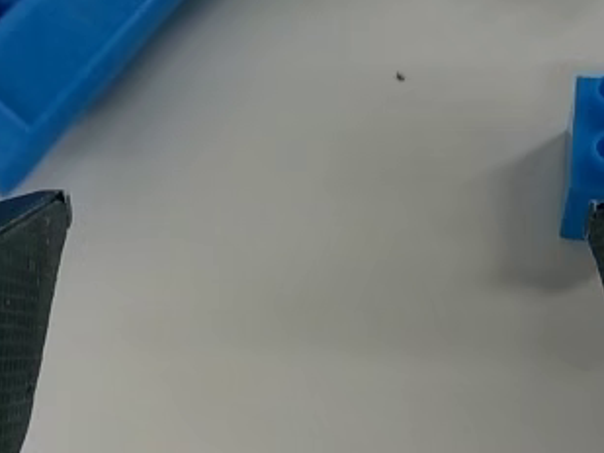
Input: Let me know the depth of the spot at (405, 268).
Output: 16.3 centimeters.
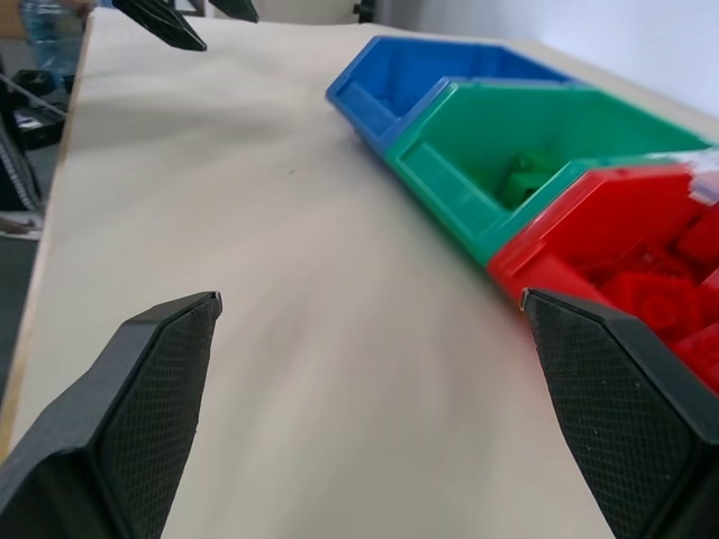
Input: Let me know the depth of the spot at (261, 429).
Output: 16.2 centimeters.
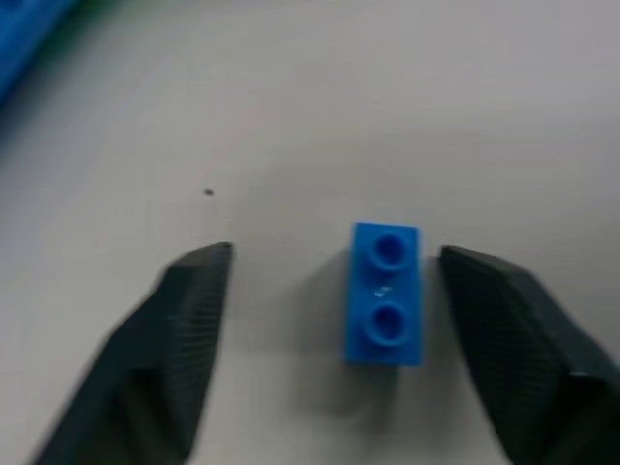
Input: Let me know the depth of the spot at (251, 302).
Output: 9.9 centimeters.
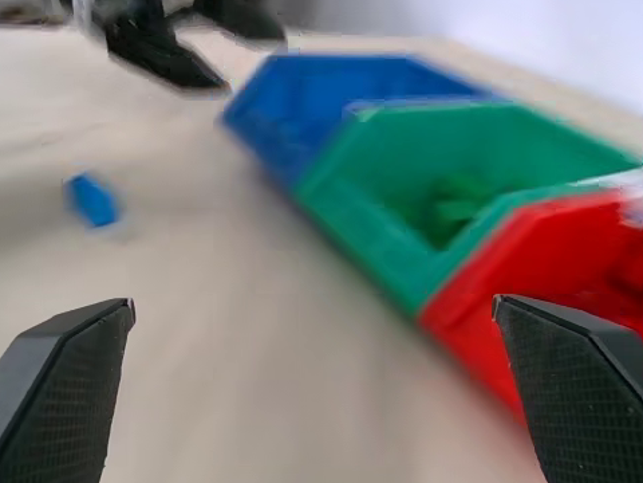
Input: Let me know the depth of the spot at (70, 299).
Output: 24.2 centimeters.
